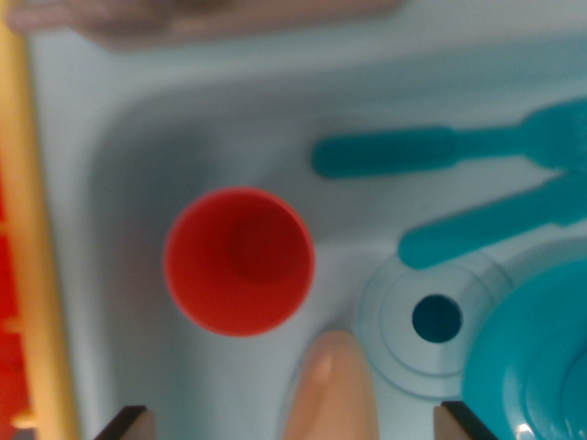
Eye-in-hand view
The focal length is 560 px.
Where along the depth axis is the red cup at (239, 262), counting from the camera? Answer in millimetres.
Its depth is about 203 millimetres.
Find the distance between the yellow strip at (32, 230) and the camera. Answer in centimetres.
14.0 centimetres, roughly.
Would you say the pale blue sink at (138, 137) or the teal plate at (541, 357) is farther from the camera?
My answer is the teal plate.
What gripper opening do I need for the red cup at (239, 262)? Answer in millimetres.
41 millimetres wide.
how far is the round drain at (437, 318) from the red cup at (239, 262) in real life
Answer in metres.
My estimate is 0.075 metres.
